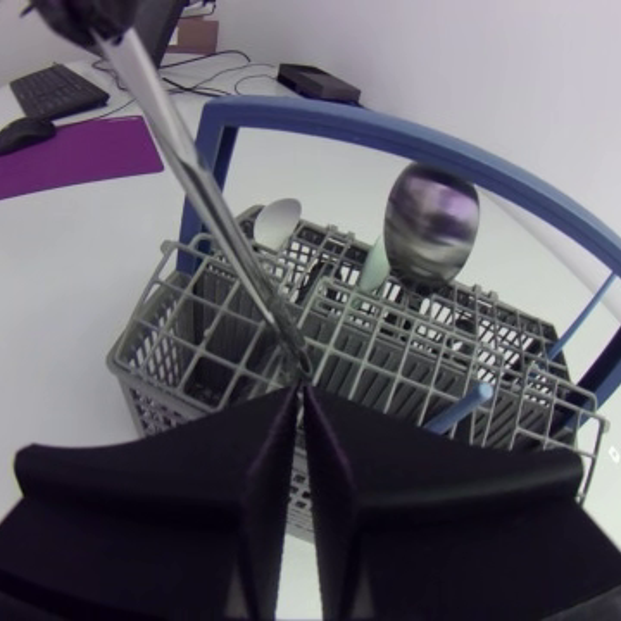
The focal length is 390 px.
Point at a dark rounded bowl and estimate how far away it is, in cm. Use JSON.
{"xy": [430, 225], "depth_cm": 15.3}
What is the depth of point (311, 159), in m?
0.617
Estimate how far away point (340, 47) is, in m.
0.965
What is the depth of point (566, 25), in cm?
43.7
